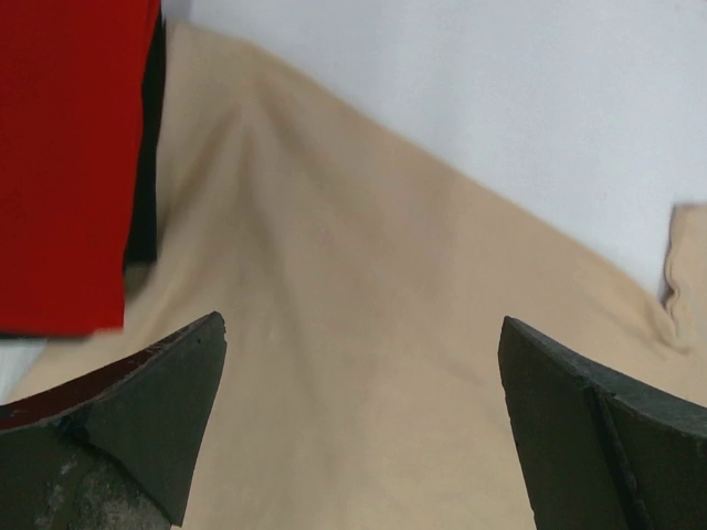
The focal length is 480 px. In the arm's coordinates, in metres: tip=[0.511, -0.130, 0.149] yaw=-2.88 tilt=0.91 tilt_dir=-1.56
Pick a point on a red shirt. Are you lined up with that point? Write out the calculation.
Red shirt: at (9, 155)
Spot straight below the gripper: (291, 293)
Gap right in the image ≈ -0.114 m
Gap up in the image ≈ 0.057 m
Image right, in the arm's axes = (cos(yaw), sin(yaw)) = (cos(-2.88), sin(-2.88)) = (-0.966, -0.259)
Image up, in the arm's axes = (-sin(yaw), cos(yaw)) = (0.259, -0.966)
Move = gap right * image right + gap up * image up = -0.114 * (-0.966, -0.259) + 0.057 * (0.259, -0.966) = (0.125, -0.026) m
Goal = tip + move = (0.511, -0.130) + (0.125, -0.026) = (0.636, -0.156) m
Length of the move = sqrt(0.125^2 + (-0.026)^2) = 0.128 m
Lined up (within 0.02 m)? 0.128 >= 0.02, so no
